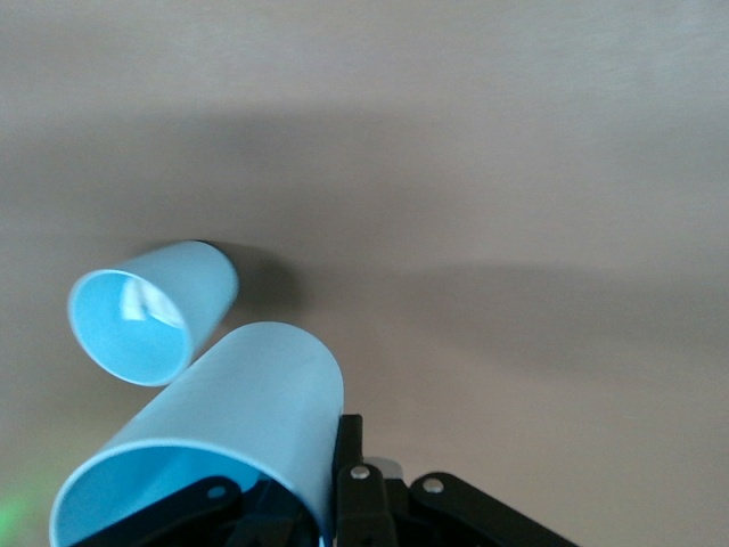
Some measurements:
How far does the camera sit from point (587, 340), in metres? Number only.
0.285
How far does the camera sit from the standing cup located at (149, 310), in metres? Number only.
0.287
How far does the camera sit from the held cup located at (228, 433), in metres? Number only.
0.111
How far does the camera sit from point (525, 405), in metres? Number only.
0.313
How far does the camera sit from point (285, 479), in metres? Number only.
0.111
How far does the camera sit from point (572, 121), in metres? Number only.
0.237
